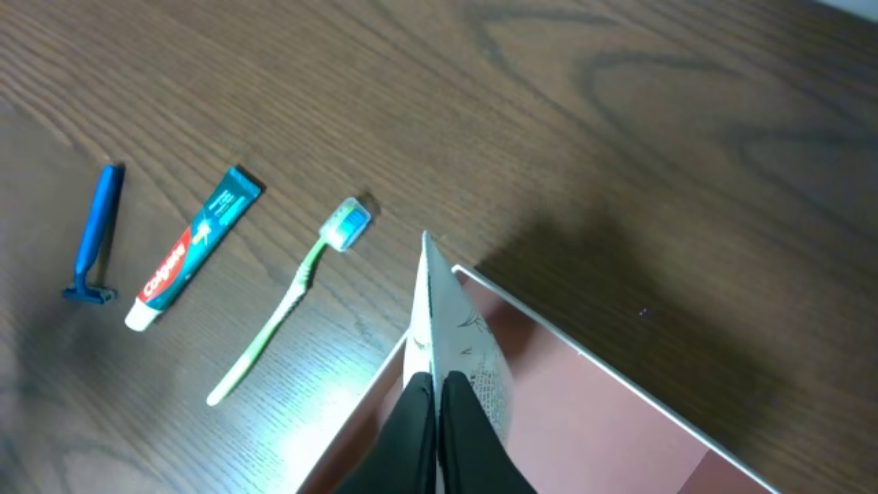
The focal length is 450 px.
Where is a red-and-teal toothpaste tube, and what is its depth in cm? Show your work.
Location: (236, 192)
Edges: (129, 325), (247, 177)
Apparent size = sqrt((247 - 129)**2 + (325 - 177)**2) = 189 px
Actual size ~ 14.5 cm
Depth = focal length * actual size / apparent size = 450 * 14.5 / 189 = 34.5 cm
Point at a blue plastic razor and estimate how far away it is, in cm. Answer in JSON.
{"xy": [104, 203], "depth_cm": 35.9}
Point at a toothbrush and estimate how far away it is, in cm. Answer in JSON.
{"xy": [343, 228], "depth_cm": 31.8}
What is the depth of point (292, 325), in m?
0.335
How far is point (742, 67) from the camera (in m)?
0.293
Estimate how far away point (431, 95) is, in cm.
33.0
